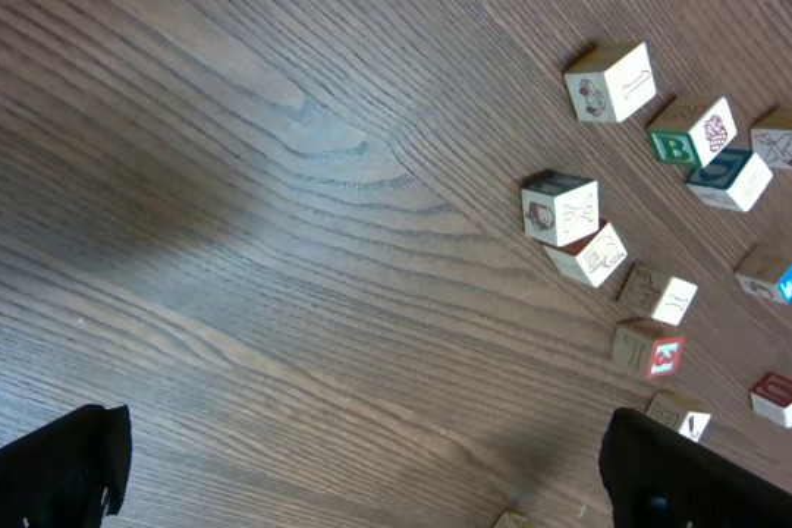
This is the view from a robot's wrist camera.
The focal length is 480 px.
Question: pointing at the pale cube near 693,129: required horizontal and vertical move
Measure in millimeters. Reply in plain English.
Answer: 206 millimeters to the right and 21 millimeters up, then it's aligned.

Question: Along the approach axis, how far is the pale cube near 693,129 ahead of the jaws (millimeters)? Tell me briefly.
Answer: Still 219 millimeters.

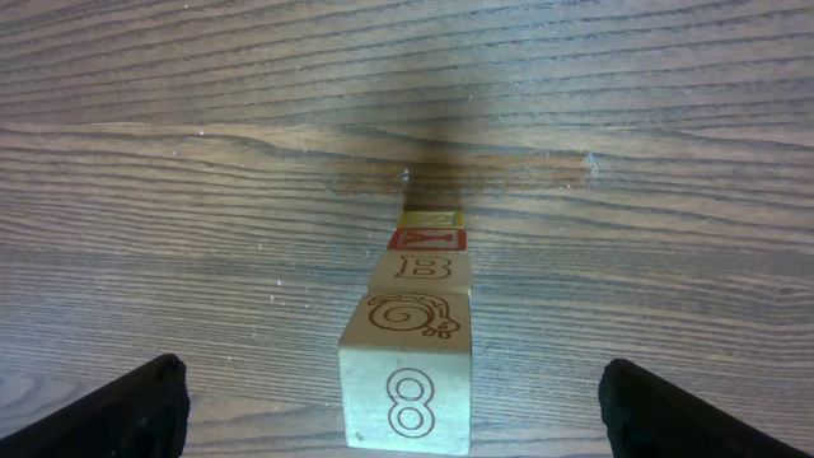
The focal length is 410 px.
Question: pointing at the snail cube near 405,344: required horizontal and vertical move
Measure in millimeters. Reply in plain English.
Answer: 1 millimeter to the right and 10 millimeters up, then it's aligned.

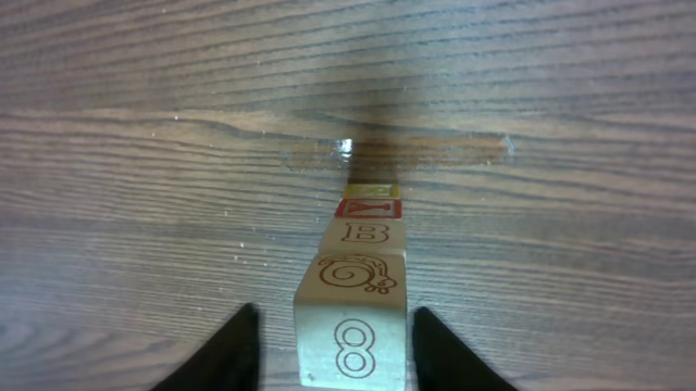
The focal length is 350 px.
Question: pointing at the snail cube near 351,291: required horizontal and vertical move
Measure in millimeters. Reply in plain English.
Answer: 2 millimeters to the right and 8 millimeters up, then it's aligned.

